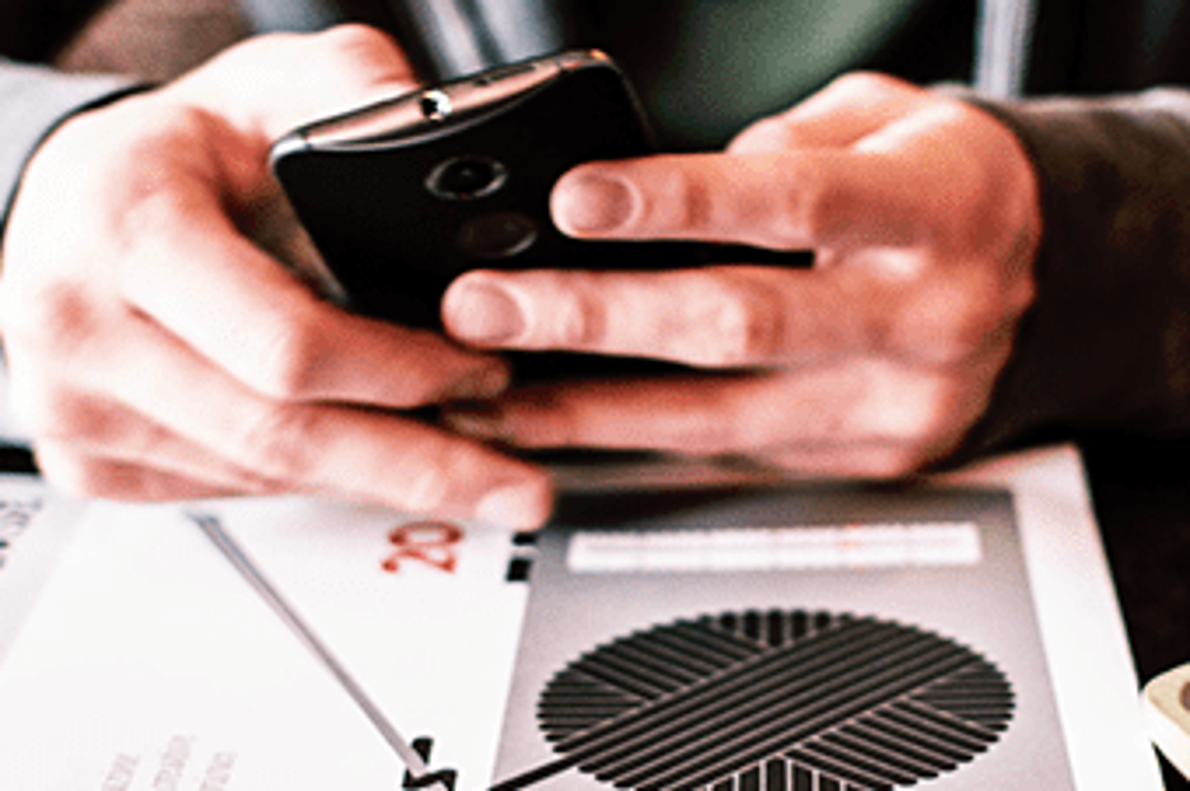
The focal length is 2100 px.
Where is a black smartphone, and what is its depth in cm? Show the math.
Position in the image: (463, 180)
Endpoints: (302, 222), (649, 134)
Size in pixels = √((649 - 302)² + (222 - 134)²) = 358 px
Real size ≈ 7.6 cm
Depth = focal length · real size / size in pixels = 2100 · 7.6 / 358 = 44.6 cm
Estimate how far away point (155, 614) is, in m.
0.464
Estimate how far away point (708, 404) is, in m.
0.502
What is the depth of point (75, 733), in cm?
42.4
